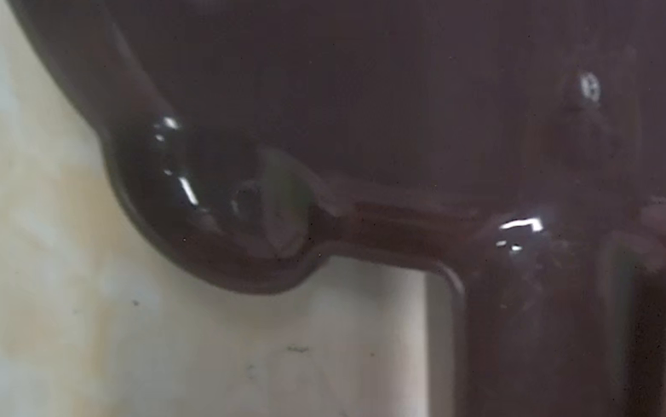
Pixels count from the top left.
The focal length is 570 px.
> Using depth, how far is the surface at (559, 238) from the surface at (25, 160)? [cm] Leave out the unit.
9.0
> At what distance from the camera does the surface at (135, 58) appear? [cm] Leave out the unit.
10.3
> The surface at (559, 238) and the surface at (25, 160): which of them is farther from the lens?
surface at (25, 160)
